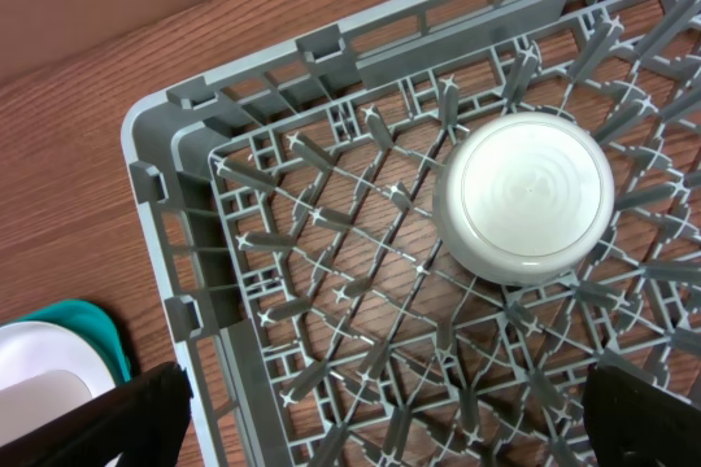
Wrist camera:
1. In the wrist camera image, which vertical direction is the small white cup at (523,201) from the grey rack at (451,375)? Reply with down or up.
Up.
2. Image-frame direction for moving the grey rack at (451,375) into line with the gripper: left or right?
Left.
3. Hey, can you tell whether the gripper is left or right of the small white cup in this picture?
Left.
